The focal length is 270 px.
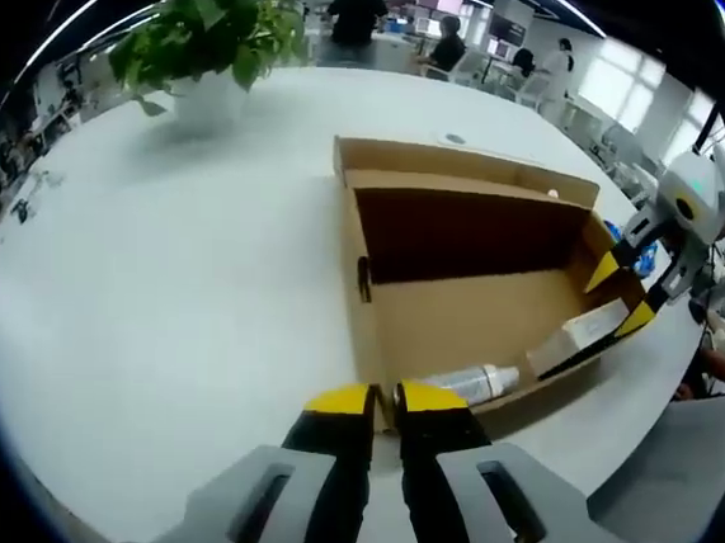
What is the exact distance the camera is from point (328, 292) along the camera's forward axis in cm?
23.2

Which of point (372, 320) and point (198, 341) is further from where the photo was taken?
point (198, 341)

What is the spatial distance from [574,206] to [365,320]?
265mm

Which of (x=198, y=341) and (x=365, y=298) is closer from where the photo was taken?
(x=365, y=298)

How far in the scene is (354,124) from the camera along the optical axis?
0.440 metres

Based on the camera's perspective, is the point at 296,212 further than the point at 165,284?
Yes

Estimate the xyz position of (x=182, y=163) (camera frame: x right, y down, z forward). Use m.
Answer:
(-0.294, -0.169, 0.334)

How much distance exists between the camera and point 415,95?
618 millimetres

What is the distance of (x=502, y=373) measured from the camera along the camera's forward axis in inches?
6.77

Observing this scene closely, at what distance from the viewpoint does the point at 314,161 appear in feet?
1.155

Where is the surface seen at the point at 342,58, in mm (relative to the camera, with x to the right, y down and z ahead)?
(-258, -2092, 2041)

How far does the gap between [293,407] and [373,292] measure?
0.119 m

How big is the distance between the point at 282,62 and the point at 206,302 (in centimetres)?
45.6

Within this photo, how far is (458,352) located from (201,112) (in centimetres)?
52.2

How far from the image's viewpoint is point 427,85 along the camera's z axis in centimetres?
72.4

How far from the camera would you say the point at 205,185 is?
0.303 m

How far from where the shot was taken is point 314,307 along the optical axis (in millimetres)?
222
